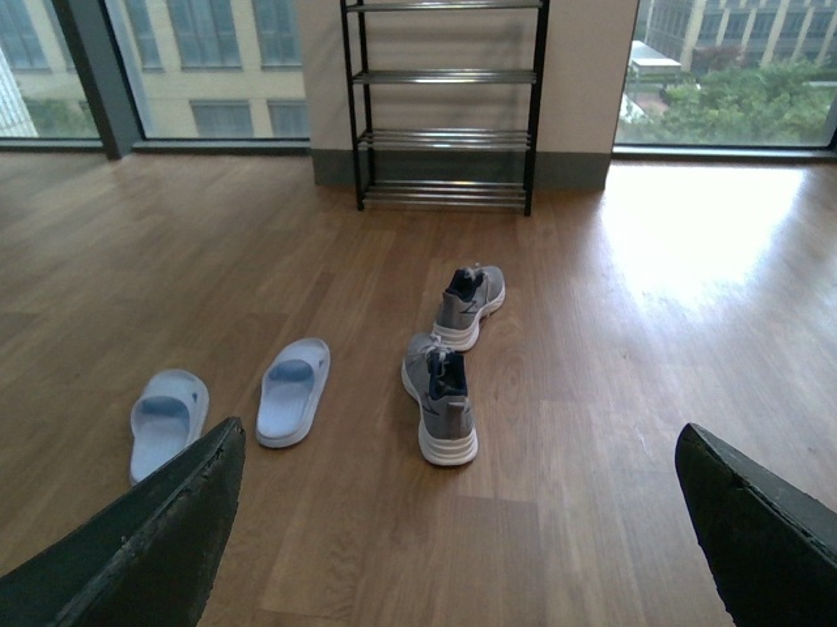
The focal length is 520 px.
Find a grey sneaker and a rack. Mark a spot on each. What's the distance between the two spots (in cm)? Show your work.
Grey sneaker: at (432, 366), depth ≈ 75.4 cm
Rack: at (373, 143), depth ≈ 163.4 cm
Offset across the image ≈ 64.4 cm
Depth offset = 163.4 − 75.4 = 88.0 cm
Straight-line distance = √(offset across the image² + depth offset²) = √(64.4² + 88.0²) = 109.0 cm
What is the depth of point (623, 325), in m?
1.025
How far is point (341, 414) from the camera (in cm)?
82.6
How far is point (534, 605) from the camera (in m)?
0.574
